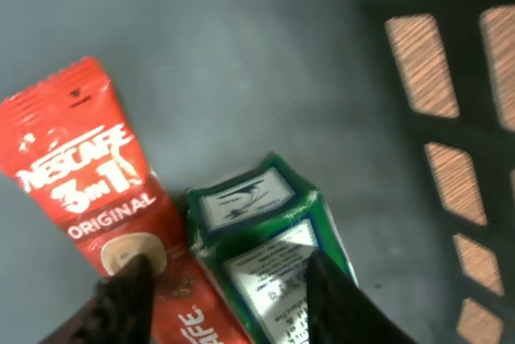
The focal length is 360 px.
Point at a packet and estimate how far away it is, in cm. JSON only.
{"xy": [259, 216], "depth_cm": 8.4}
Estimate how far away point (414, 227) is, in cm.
12.5
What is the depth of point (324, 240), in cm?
8.5
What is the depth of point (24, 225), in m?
0.10
